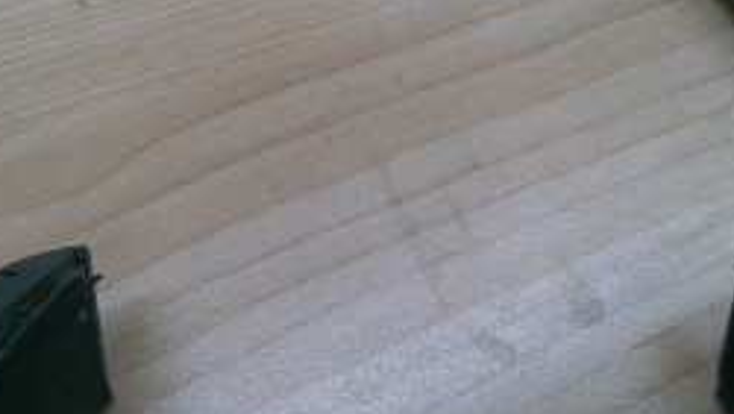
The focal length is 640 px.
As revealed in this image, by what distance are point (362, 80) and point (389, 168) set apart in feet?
0.068

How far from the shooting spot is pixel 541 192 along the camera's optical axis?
11.5cm

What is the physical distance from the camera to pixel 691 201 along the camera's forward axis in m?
0.115

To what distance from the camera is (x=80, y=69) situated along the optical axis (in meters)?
0.126

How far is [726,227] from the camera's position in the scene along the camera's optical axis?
0.112 metres

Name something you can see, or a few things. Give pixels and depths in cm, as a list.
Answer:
- bench (309, 101): 12.3 cm

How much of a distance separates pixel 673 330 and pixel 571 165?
33 mm

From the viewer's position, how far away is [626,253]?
11.0 centimetres

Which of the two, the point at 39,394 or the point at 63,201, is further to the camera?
the point at 63,201

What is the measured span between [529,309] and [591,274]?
0.042ft

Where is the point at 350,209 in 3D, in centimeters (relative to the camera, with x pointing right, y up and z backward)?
(-0.3, -0.1, -11.2)

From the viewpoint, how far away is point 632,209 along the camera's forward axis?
4.48 inches

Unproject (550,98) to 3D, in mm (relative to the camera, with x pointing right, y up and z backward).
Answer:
(35, 21, -125)

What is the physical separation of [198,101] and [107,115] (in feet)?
0.057

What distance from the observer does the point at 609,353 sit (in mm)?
101

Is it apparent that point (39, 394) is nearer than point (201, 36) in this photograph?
Yes

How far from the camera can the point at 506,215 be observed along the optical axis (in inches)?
4.43

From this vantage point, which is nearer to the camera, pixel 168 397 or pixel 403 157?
pixel 168 397
